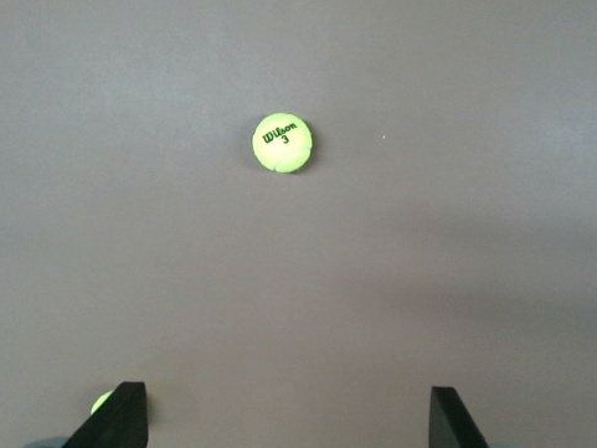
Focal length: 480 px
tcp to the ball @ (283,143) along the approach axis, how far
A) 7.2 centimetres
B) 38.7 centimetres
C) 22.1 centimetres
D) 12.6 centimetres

B

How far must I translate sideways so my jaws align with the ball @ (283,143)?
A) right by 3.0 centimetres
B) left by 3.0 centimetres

B

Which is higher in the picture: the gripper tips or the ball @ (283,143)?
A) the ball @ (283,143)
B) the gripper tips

A

